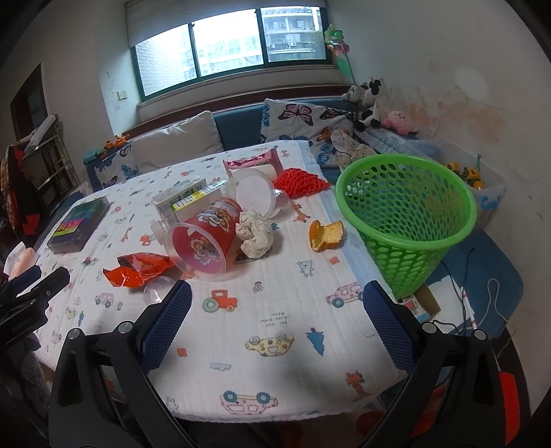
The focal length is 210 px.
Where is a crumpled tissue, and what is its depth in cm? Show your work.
Position in the image: (255, 234)
Opposite edges: (248, 211), (262, 257)
Apparent size = √((262 − 248)² + (257 − 211)²) = 48 px
Real size ≈ 6.4 cm
Depth = focal length × real size / apparent size = 210 × 6.4 / 48 = 28.0 cm
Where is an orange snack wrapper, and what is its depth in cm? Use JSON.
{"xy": [138, 271], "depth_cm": 24.7}
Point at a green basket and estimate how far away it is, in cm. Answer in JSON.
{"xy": [406, 217], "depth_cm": 46.9}
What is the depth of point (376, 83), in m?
0.999
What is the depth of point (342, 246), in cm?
28.6
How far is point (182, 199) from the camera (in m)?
0.358
